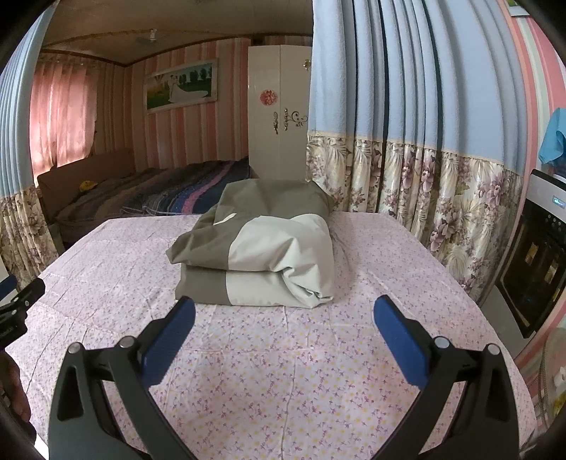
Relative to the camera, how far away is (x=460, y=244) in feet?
2.095

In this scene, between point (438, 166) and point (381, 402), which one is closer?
point (381, 402)

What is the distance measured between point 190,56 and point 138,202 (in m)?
2.676

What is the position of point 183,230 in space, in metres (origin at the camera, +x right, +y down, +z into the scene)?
(-0.272, -0.005, 0.549)

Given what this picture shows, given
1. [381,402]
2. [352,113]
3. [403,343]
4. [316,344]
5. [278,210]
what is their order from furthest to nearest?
[352,113], [278,210], [316,344], [381,402], [403,343]

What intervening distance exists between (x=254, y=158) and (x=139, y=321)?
8.525 feet

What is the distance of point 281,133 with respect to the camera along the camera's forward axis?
97.69 inches

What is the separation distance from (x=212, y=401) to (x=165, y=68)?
4038 mm

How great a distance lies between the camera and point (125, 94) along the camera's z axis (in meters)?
2.442

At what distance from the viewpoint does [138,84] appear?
7.941ft

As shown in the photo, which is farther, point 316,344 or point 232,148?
point 232,148

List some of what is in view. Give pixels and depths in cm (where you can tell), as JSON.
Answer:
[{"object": "pink floral cloth", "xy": [283, 372], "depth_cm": 21.1}, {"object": "dark appliance", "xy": [531, 276]}]

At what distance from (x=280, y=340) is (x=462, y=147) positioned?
0.800 m

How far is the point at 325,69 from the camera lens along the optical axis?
0.489m

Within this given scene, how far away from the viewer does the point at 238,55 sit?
2413 millimetres

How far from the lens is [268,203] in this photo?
0.467 meters

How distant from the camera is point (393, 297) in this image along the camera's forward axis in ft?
1.009

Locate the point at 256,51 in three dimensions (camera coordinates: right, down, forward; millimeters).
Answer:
(-339, -2274, 2011)
